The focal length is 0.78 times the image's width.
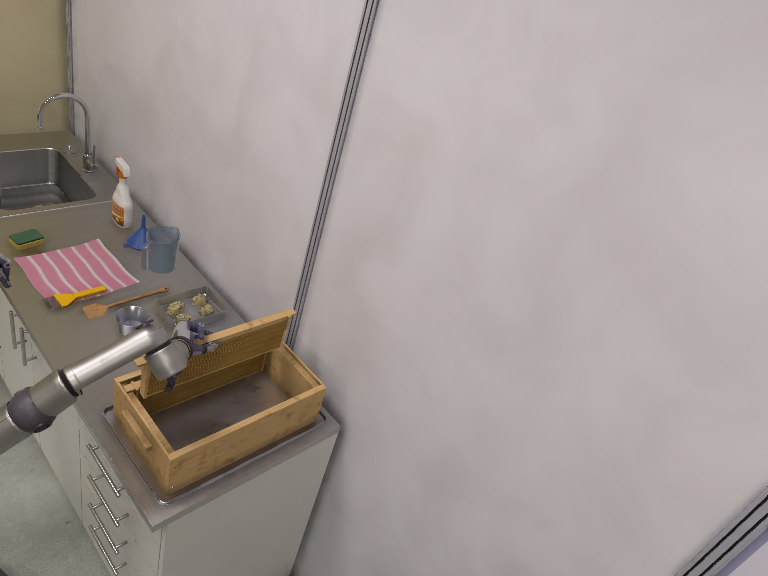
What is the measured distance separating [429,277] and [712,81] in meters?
0.74

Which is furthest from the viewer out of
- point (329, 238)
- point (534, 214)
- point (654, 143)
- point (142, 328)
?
point (329, 238)

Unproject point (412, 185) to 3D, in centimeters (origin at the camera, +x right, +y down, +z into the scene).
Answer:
(6.9, -24.8, 145.6)

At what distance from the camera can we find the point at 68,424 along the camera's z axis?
198.4cm

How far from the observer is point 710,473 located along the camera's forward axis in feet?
3.65

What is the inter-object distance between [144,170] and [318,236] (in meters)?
1.13

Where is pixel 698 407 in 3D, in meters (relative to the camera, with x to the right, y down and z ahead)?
(0.574, 0.218, 1.097)

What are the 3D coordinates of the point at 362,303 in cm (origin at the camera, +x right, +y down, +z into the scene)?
(-6.1, 4.4, 169.8)

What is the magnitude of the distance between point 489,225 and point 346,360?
70.0 cm

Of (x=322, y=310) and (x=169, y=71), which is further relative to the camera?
(x=169, y=71)

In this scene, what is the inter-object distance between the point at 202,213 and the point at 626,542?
67.74 inches

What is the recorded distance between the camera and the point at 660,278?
1088 mm

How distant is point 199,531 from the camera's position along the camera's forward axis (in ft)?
5.47

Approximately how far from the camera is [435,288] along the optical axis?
4.875 ft

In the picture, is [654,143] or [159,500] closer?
[654,143]

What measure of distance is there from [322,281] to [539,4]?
976mm

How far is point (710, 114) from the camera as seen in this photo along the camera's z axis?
96.7cm

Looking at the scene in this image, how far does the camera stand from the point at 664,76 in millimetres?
1001

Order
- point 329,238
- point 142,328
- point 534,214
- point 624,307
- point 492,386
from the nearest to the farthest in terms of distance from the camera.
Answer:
point 624,307 → point 534,214 → point 142,328 → point 492,386 → point 329,238

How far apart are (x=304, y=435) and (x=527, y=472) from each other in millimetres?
710

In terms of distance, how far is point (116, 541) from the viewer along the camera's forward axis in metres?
1.92

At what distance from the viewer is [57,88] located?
2.81 meters

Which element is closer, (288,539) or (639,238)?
(639,238)
